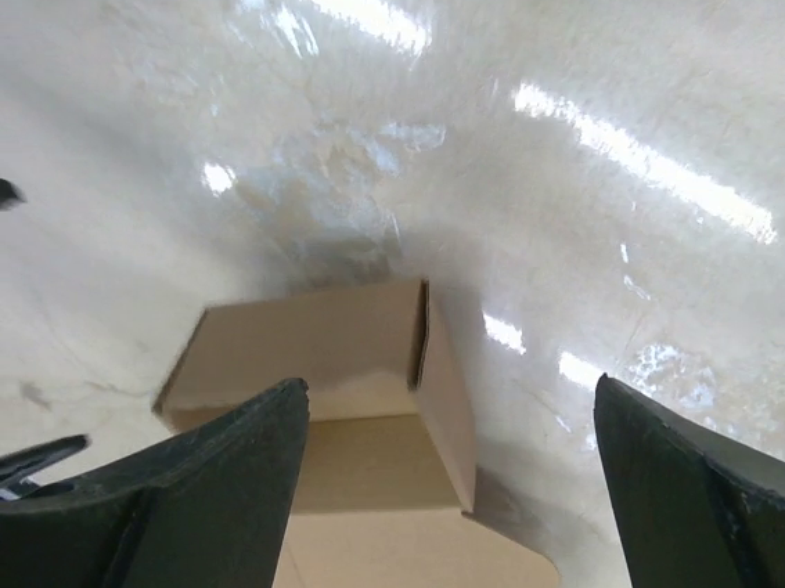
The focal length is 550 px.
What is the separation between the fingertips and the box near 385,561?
18.2 centimetres.
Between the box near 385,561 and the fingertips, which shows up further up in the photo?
The fingertips.
